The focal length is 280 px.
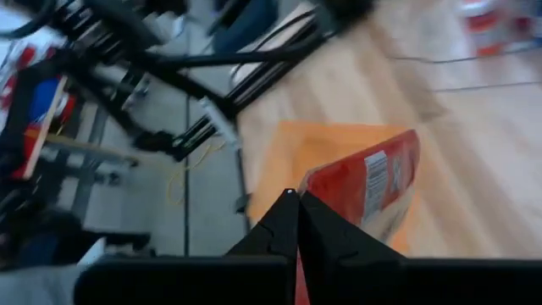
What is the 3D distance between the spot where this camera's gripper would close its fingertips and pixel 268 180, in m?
0.412

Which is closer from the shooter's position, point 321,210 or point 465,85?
point 321,210

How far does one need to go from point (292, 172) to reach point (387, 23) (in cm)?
32.7

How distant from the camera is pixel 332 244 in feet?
0.213

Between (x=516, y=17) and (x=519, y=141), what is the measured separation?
0.151 meters

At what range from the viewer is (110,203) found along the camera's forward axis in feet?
8.635

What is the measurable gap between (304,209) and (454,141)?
0.369 meters

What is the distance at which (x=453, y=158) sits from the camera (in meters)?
0.365

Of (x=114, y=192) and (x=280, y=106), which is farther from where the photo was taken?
(x=114, y=192)

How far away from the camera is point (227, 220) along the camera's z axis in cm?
192.2

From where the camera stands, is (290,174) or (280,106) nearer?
(290,174)

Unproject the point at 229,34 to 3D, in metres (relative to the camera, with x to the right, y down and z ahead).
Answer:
(-0.145, -0.410, 0.949)

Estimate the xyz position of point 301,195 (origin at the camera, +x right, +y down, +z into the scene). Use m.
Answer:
(0.010, 0.015, 0.099)

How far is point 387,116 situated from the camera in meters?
0.448

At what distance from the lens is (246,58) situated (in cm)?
61.0

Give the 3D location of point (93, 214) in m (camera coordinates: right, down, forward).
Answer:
(-1.632, 0.558, 2.516)

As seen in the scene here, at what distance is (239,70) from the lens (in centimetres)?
79.1

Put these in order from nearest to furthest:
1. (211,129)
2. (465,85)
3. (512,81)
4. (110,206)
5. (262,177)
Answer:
1. (512,81)
2. (465,85)
3. (262,177)
4. (211,129)
5. (110,206)

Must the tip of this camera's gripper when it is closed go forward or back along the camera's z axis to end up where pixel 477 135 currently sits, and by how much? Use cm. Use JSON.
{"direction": "forward", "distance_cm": 24.5}

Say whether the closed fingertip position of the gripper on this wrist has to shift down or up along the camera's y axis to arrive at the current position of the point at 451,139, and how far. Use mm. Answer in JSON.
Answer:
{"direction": "up", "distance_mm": 38}

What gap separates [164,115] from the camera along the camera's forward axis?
3239 mm

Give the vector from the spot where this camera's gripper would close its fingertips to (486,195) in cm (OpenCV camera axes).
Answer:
(24.5, 3.1, 21.9)

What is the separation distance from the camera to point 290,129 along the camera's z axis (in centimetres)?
50.8

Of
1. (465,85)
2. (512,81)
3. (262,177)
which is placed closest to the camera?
(512,81)

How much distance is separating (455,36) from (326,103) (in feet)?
0.746

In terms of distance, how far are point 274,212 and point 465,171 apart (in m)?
0.363

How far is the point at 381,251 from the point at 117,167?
311.8 cm
